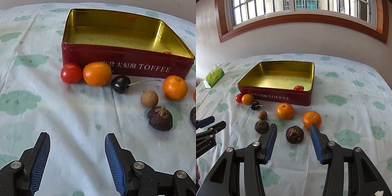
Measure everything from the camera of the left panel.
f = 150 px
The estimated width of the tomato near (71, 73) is 3.1 cm.
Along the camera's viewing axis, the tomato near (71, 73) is 20.3 cm out.
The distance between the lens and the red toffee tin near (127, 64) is 21.5 cm.
